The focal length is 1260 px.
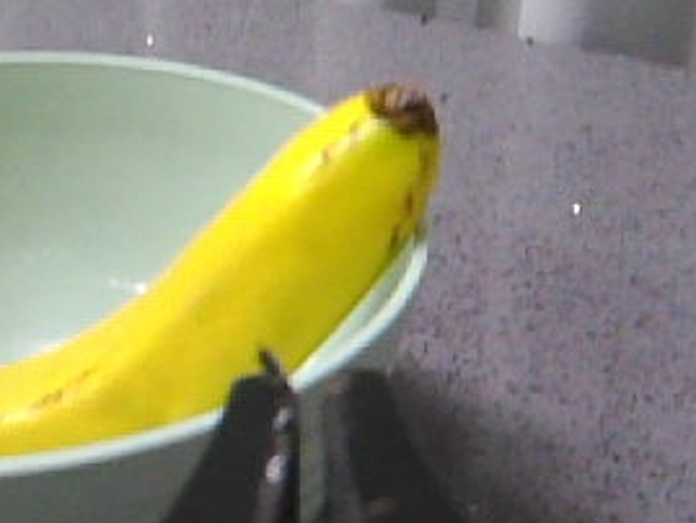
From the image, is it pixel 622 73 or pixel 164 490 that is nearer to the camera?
pixel 164 490

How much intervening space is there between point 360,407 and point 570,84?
1.816 ft

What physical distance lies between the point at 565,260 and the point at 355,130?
0.711 ft

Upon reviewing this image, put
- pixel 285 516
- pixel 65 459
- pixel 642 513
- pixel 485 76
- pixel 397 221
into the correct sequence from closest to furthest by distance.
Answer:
pixel 285 516, pixel 65 459, pixel 397 221, pixel 642 513, pixel 485 76

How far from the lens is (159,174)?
0.369m

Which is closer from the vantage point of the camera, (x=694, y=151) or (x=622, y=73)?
(x=694, y=151)

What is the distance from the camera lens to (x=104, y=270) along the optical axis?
374 mm

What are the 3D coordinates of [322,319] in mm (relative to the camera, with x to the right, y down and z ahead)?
(-6, 13, 287)

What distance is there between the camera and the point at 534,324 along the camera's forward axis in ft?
1.436

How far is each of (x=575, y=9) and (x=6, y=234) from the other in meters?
0.413

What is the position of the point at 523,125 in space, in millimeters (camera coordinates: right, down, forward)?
(82, -63, 588)

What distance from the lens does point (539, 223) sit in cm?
50.3

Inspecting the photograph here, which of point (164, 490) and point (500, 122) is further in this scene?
point (500, 122)

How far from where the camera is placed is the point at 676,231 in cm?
50.2

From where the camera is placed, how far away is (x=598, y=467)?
0.373 m

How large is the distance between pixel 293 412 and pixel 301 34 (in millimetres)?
598

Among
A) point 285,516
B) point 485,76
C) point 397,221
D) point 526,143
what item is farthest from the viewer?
point 485,76

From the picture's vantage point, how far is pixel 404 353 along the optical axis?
417mm

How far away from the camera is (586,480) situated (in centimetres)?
36.8

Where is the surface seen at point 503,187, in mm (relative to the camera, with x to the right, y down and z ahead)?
(65, -31, 529)

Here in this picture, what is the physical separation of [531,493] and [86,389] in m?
0.133

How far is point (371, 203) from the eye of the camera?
280 mm

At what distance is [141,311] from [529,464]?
0.431 feet
